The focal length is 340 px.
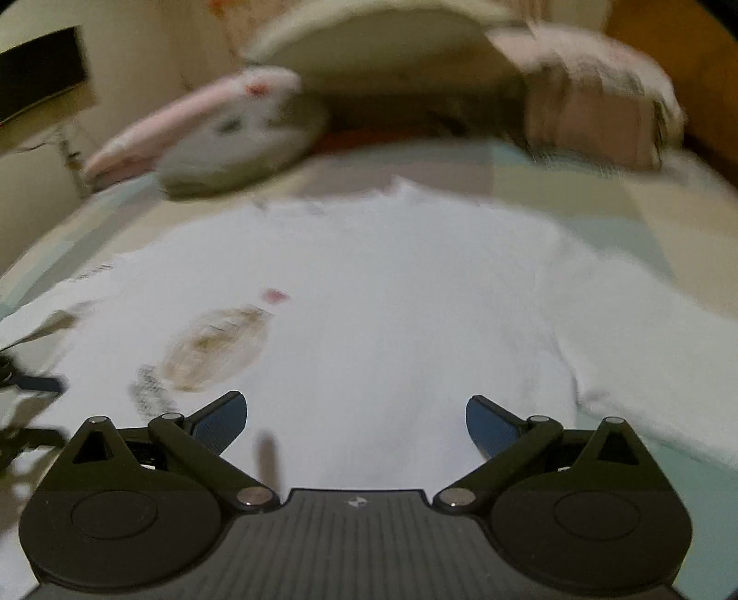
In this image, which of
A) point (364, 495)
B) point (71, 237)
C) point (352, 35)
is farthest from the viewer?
point (71, 237)

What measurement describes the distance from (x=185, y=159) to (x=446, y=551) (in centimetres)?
62.0

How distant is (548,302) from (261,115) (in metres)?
0.58

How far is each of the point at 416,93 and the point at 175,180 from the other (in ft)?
1.50

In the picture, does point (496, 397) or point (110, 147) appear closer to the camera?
point (496, 397)

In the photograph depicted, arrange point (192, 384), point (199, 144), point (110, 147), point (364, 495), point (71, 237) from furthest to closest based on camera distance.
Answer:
point (110, 147) → point (71, 237) → point (199, 144) → point (192, 384) → point (364, 495)

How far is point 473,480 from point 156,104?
269.3 centimetres

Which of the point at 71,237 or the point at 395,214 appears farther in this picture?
the point at 71,237

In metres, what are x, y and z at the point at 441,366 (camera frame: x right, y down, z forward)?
(0.044, 0.025, 0.174)

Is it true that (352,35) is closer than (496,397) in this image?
No

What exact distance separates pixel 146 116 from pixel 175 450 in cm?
256.3

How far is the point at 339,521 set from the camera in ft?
0.17

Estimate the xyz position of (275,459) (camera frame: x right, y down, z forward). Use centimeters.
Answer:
(-3.9, 6.8, 15.3)

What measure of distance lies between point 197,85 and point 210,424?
295.0cm

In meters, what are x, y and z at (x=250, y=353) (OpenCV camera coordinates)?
(-0.067, 0.022, 0.210)

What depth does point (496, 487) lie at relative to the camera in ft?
0.20

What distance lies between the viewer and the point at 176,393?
19.7cm

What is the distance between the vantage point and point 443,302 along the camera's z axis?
0.693 feet

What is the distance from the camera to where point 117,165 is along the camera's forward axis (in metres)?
0.94

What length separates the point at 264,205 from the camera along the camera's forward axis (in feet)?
1.26

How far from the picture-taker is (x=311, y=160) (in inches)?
20.46

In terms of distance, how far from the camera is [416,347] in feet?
0.61

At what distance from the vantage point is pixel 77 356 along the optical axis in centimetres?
25.3
